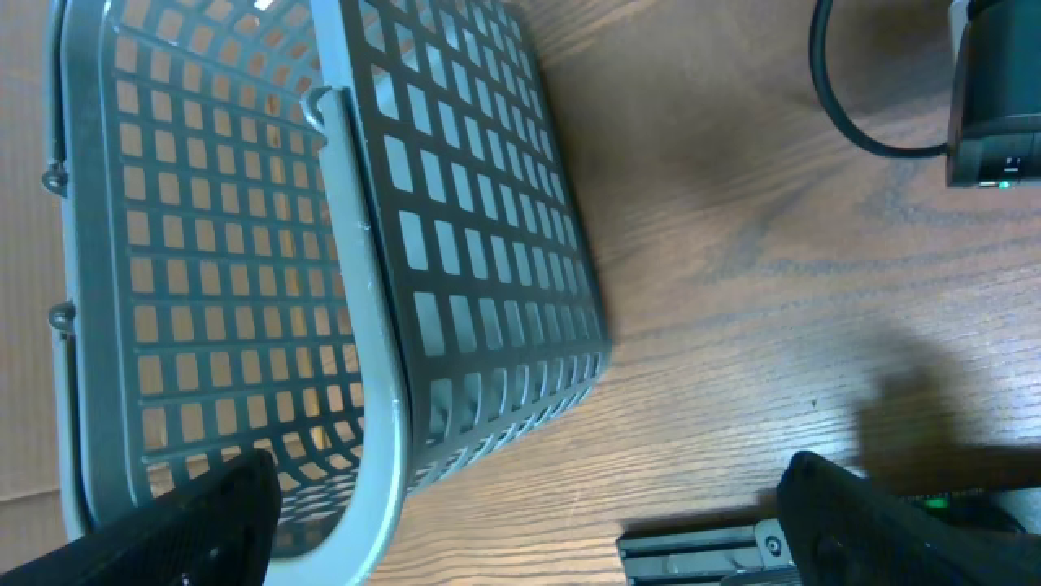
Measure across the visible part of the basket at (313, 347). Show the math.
Actual size: about 31.1 cm
Opposite edges: (70, 292), (596, 292)
Apparent size = 596 - 70 = 526 px
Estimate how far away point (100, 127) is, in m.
0.304
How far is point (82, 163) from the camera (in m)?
0.287
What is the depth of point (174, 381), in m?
0.297
